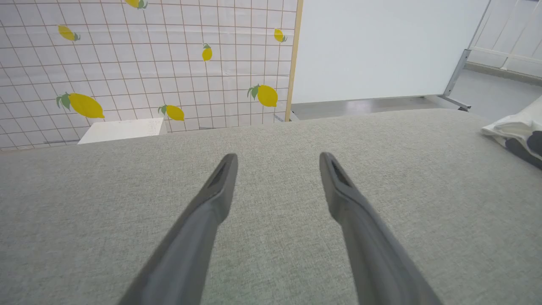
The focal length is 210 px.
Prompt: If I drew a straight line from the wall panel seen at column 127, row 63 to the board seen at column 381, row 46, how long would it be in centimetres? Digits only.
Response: 102.5

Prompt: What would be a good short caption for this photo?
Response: Gripper over a grey work surface

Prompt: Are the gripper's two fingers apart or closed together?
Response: Apart

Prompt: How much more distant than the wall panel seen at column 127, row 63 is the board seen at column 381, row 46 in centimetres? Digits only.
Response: 37.7

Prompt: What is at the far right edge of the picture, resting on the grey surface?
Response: It is a white and black item that looks like crumpled cloth.

